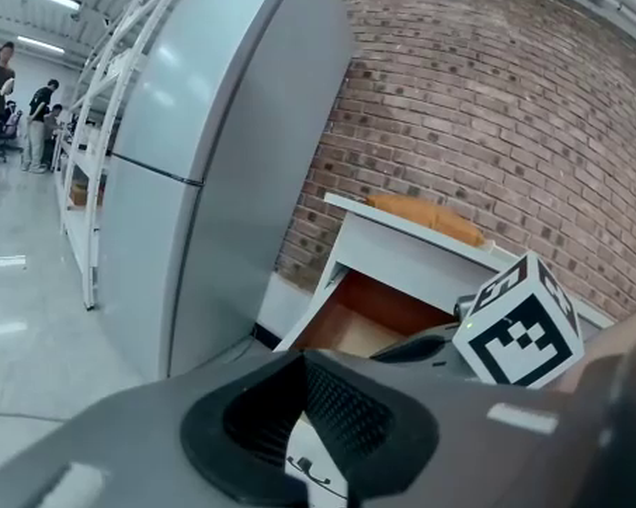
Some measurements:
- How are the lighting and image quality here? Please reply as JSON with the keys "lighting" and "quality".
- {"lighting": "bright indoor lighting from ceiling lights, with reflections on the floor", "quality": "somewhat soft, with wide-angle distortion and a tilted view"}
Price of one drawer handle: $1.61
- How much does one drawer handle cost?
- One drawer handle costs $1.61.
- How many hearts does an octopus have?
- An octopus has three hearts.
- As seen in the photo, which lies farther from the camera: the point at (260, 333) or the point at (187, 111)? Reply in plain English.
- The point at (260, 333) is further away.
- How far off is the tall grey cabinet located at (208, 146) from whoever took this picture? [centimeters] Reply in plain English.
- Somewhere near 37.6 centimetres.
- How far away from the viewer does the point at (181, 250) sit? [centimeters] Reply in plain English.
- About 43.4 centimetres from the camera.
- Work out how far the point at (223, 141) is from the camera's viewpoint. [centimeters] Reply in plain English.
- Close to 40.9 centimetres.
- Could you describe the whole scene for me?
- A dark gripper is in the foreground, facing a white piece of furniture with an open drawer and an orange-brown item on top, set against a brick wall. A tall grey refrigerator-like unit and white shelving stand to the left, with a few people in the background. A white cube with black square marker patterns sits on the right.
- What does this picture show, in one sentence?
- It shows a gripper's view of an open drawer in white furniture beside a tall grey appliance, in a room with a brick wall.
